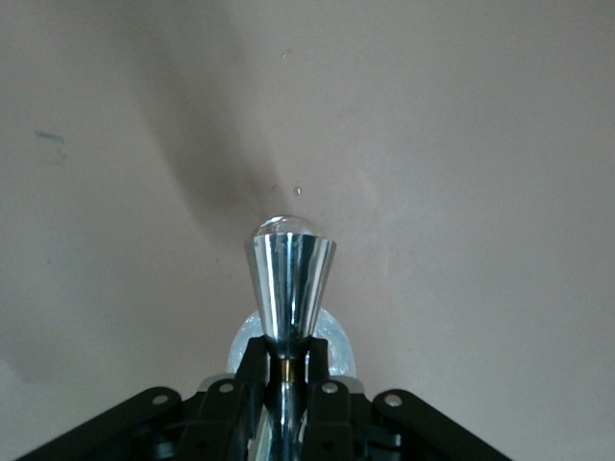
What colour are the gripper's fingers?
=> Black
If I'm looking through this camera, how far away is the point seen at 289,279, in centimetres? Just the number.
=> 14.4
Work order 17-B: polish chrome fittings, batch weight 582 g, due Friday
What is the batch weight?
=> The batch weight is 582 g.
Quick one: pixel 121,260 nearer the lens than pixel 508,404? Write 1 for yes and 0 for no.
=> 1
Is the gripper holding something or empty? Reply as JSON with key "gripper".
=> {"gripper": "holding something"}
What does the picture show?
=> A black gripper holds a shiny, flared metal object with a clear dome at its end, in front of a plain pale surface.
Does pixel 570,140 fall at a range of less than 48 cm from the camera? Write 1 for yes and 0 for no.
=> 1
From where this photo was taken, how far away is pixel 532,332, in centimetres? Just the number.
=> 42.2
